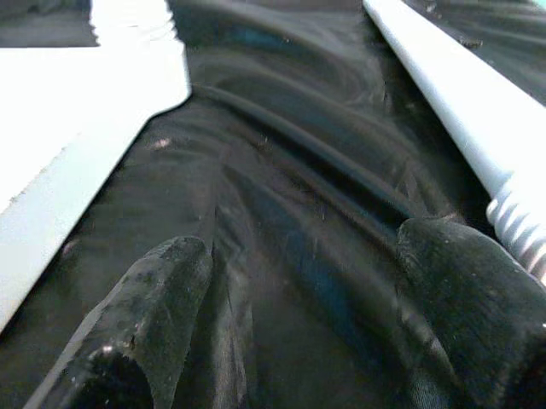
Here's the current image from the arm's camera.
Checking: how far is pixel (x=209, y=221) from my camera right now?
(a) 25.5 cm
(b) 14.8 cm
b

Of pixel (x=178, y=244) and pixel (x=308, y=286), which sits deeper in the scene?
(a) pixel (x=178, y=244)
(b) pixel (x=308, y=286)
b

I'm checking: pixel (x=258, y=72) further than 17 cm from the camera?
(a) No
(b) Yes
b

Between pixel (x=127, y=213) and pixel (x=173, y=293), which is nearer the lens?
(a) pixel (x=127, y=213)
(b) pixel (x=173, y=293)
b

How far does the camera sit from pixel (x=435, y=169)?
(a) 29.0 cm
(b) 17.4 cm
b

what's the real distance pixel (x=258, y=72) to pixel (x=127, y=213)
(a) 26.7 cm
(b) 15.5 cm
b

